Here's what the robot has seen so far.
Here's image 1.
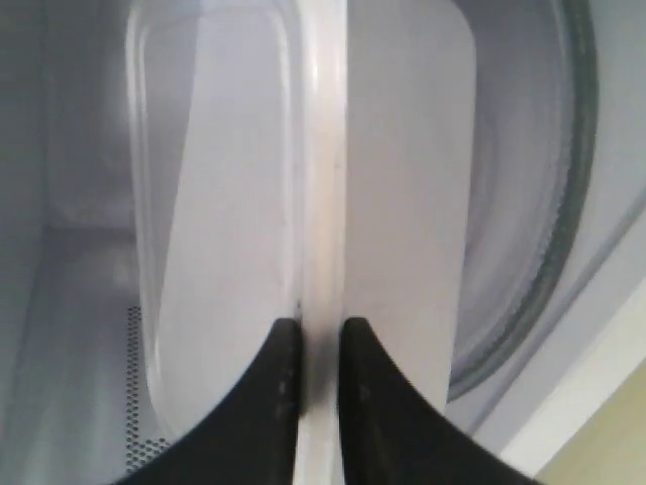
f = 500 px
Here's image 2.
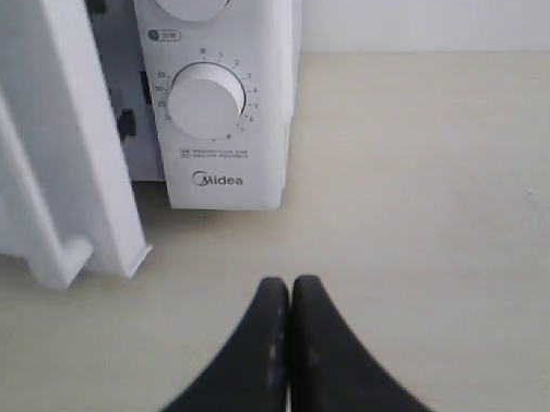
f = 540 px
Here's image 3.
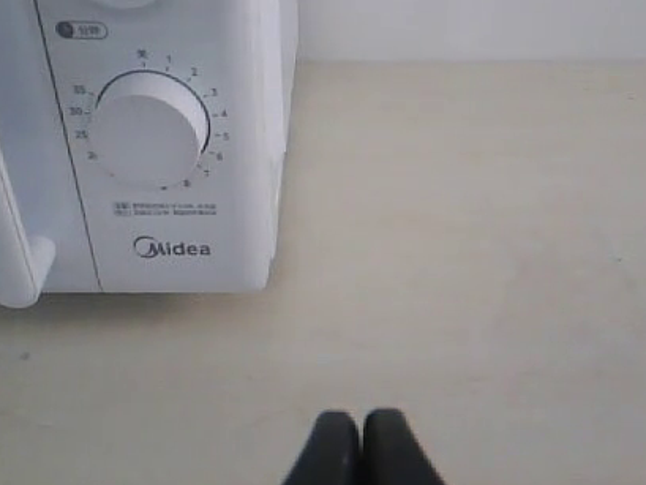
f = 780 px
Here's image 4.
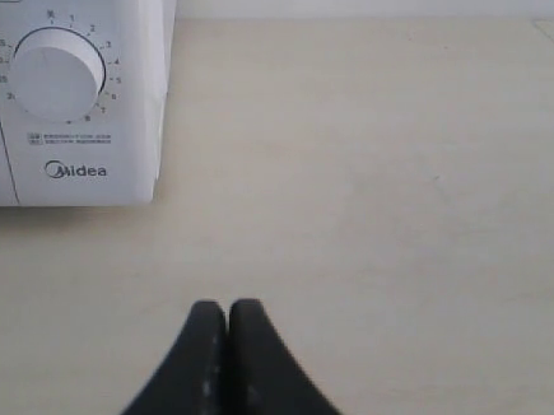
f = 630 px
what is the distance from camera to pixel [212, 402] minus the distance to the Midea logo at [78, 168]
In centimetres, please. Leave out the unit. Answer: -27.4
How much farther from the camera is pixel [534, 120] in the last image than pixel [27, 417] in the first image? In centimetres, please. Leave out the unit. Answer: 25.2
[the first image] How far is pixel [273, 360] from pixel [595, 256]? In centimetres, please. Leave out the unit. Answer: 11.7
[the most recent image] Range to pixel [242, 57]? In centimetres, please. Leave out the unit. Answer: 58.8
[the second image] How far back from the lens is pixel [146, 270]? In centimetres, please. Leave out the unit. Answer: 37.5
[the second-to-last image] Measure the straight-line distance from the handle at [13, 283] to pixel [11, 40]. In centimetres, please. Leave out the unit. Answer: 10.3
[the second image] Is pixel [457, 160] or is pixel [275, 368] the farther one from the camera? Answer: pixel [457, 160]
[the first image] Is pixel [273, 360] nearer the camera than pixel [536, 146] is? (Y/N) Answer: Y
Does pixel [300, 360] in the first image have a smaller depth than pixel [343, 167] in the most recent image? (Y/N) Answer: Y
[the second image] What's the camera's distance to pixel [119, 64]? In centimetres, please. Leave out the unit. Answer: 36.2
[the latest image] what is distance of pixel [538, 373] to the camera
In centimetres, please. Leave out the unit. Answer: 33.2
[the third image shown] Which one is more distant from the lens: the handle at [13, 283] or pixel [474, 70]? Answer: pixel [474, 70]
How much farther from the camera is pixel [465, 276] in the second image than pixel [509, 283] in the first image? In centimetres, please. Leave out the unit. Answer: 17.2
